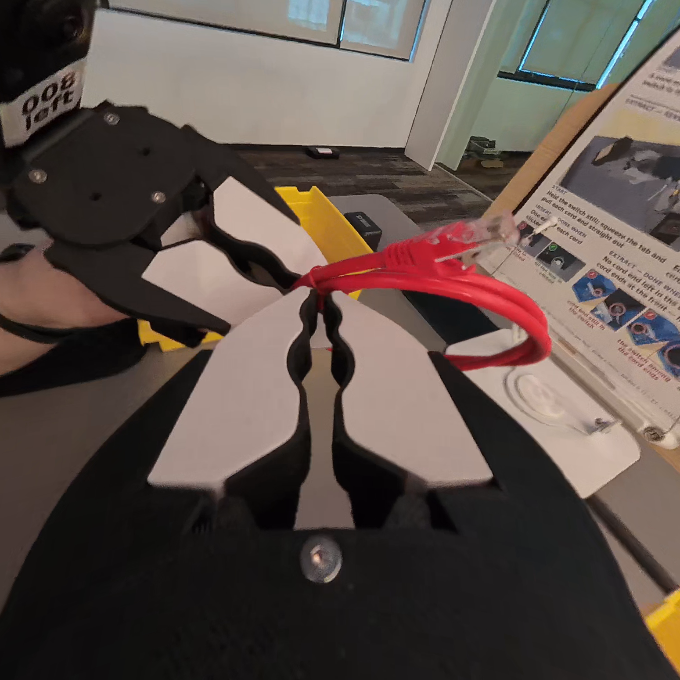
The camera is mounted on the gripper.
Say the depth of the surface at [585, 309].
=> 0.350 m
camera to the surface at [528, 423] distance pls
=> 0.464 m
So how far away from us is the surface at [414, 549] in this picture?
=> 0.054 m
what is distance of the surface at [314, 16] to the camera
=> 2.330 m
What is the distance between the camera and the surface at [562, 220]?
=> 0.367 m
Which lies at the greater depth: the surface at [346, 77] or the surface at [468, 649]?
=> the surface at [346, 77]
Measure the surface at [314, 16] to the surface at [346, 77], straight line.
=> 0.462 m
